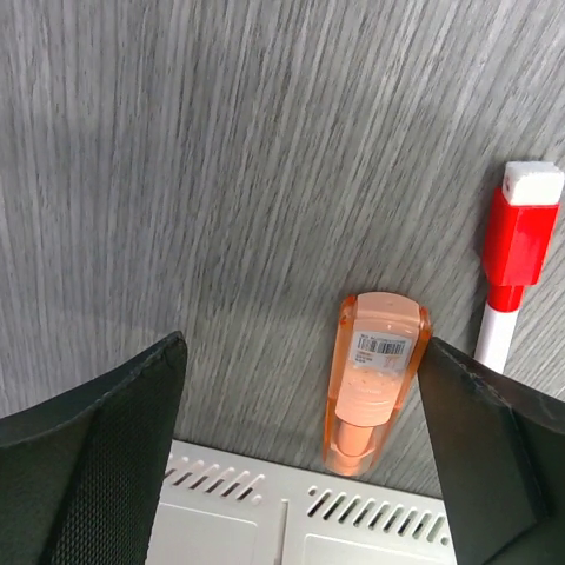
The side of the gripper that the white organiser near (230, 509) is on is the left.
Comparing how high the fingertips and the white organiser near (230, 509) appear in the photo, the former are higher.
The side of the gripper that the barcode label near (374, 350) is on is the right.
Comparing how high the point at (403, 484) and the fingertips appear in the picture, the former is lower.
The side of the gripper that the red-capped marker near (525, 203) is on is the right.
